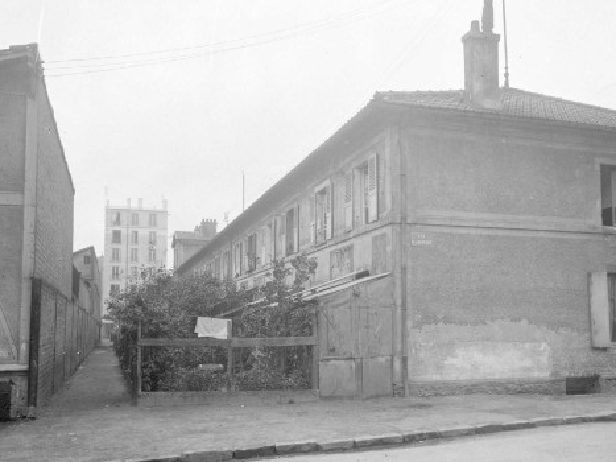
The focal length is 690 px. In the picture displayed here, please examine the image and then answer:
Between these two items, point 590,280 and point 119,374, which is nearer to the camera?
point 590,280

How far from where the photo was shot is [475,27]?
666 inches

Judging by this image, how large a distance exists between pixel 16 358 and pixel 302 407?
16.1ft

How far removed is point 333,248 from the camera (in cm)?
1832

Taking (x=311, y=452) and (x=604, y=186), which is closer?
(x=311, y=452)

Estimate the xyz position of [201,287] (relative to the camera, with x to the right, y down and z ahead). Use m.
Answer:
(-2.74, 1.44, 17.90)

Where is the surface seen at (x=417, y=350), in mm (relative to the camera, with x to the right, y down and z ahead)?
(2286, 2490, 14352)

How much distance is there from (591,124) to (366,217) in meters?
5.64

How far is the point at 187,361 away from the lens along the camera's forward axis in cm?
1341

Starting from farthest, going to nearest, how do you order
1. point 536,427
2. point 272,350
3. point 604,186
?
1. point 604,186
2. point 272,350
3. point 536,427

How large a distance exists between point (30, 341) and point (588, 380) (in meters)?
11.8

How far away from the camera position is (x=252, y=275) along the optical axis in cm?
2834

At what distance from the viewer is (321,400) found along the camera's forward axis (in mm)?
13295

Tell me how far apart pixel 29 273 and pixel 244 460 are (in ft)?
17.7

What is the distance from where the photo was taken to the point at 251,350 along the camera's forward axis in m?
13.6

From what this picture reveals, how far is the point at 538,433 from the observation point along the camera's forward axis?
10060mm

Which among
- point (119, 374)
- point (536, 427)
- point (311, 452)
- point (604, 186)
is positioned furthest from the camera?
point (119, 374)

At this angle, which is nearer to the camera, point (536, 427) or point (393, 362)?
point (536, 427)

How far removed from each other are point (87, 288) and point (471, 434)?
108 ft

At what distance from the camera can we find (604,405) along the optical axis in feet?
41.3

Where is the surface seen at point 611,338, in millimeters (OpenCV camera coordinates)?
(7163, 2539, 16082)

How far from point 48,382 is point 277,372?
475 centimetres

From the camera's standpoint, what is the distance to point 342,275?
17513mm
